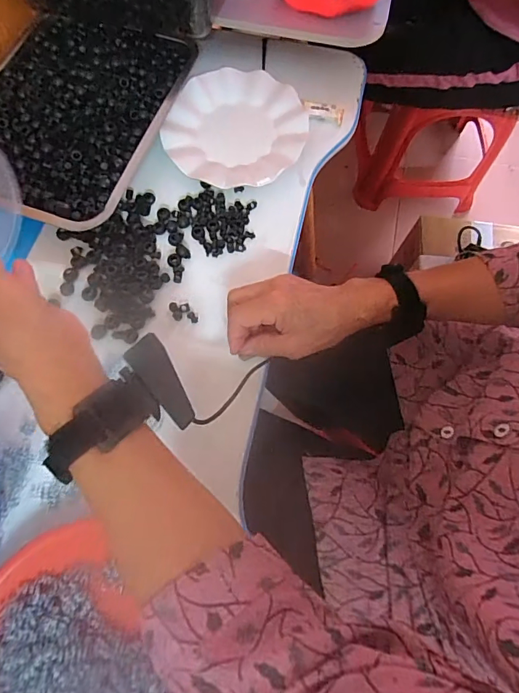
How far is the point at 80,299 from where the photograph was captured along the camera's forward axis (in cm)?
47.8

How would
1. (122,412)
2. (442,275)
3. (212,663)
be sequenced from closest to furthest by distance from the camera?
1. (212,663)
2. (122,412)
3. (442,275)

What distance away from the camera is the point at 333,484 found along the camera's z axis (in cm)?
53.0

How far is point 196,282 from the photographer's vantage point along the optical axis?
1.591ft

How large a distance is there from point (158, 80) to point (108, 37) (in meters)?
0.095

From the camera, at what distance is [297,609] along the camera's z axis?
1.001 feet

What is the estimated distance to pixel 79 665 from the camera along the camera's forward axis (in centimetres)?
40.5

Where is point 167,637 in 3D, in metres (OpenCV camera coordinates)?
(-0.048, 0.141, 0.280)

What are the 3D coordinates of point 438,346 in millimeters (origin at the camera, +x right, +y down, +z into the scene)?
(207, -12, 519)

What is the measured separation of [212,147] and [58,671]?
50.4cm

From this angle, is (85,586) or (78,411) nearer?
(78,411)

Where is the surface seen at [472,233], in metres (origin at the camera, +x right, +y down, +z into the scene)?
(0.411, -0.228, 0.806)

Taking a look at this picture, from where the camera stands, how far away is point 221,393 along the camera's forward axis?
1.498ft

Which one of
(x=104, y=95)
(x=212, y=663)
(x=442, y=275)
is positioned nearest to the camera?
(x=212, y=663)

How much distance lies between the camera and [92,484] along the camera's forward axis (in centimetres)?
30.1

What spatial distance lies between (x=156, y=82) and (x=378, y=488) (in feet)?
1.800

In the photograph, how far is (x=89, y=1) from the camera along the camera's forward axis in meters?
0.439

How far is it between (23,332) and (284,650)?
235 millimetres

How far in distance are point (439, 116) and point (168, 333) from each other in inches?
30.36

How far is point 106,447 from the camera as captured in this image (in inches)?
11.74

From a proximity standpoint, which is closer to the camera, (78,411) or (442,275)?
(78,411)

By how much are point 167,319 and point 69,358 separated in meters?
0.179
